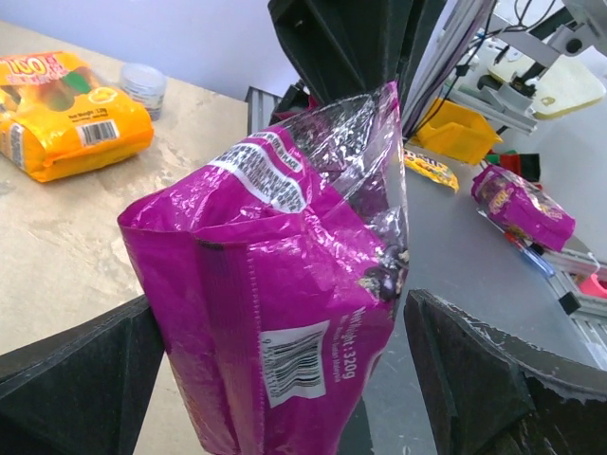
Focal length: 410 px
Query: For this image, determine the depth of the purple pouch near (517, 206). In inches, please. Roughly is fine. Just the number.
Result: 26
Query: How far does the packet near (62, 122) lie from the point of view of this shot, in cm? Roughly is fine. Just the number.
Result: 39
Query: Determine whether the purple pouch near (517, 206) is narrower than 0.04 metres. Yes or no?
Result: no
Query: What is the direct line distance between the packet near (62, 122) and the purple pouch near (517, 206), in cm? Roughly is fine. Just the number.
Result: 64
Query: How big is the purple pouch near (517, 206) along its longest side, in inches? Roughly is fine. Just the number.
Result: 7
